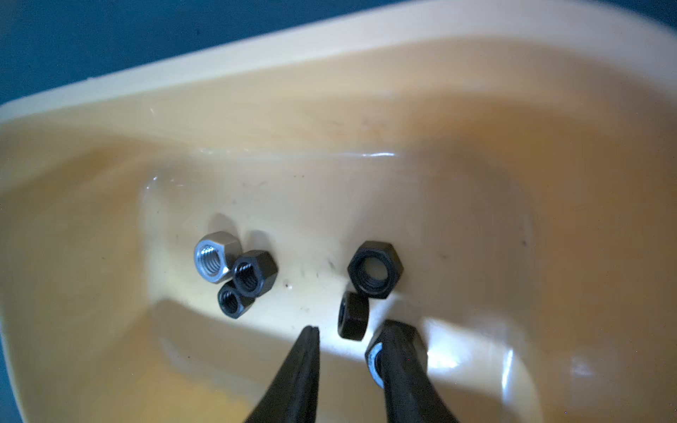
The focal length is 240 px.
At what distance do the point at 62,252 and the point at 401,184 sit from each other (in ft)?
0.576

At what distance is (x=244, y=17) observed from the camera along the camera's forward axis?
125 millimetres

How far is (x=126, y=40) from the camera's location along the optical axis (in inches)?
6.31

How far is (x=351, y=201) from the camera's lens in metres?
0.111

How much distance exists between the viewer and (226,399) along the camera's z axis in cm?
14.2

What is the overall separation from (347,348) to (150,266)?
0.139 m

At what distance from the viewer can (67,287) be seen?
0.423 ft

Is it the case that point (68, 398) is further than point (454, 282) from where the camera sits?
Yes

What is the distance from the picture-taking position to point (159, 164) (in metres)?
0.147

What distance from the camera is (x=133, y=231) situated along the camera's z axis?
0.489 feet

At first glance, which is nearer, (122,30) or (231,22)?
(231,22)

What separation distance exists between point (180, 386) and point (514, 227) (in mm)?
202

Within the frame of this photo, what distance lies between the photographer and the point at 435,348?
103mm

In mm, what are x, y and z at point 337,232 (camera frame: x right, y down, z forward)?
(-3, 11, 115)

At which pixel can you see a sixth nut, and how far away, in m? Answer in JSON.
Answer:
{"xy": [374, 361], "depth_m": 0.099}

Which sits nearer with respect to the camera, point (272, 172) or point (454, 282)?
point (454, 282)

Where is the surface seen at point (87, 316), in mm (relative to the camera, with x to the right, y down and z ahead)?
(-149, 59, 137)

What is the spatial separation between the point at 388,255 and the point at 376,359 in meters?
0.042
